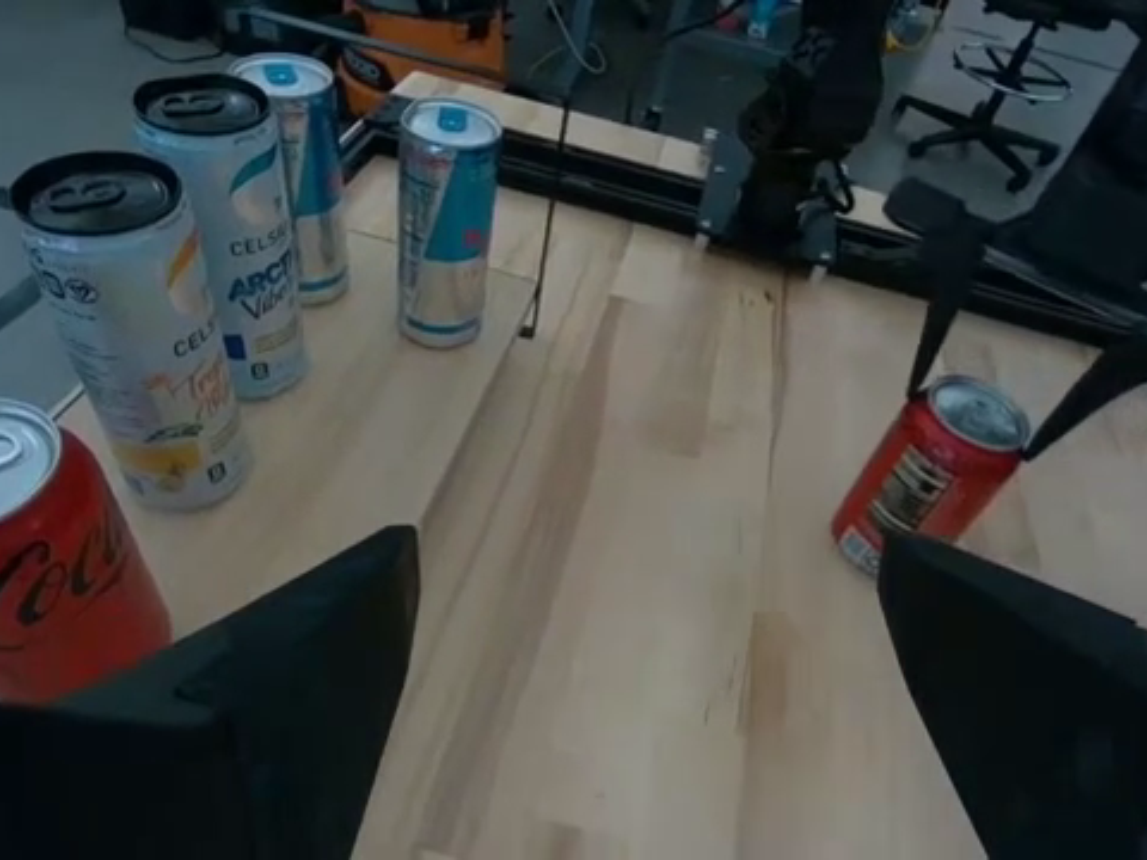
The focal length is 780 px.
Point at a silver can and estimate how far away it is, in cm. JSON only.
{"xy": [99, 201], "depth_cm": 26.9}
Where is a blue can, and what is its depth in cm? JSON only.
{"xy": [448, 130], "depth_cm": 39.1}
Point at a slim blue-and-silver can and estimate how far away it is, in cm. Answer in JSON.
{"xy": [295, 80], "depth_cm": 39.7}
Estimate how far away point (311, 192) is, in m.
0.428
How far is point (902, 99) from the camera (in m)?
3.143
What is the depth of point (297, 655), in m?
0.066
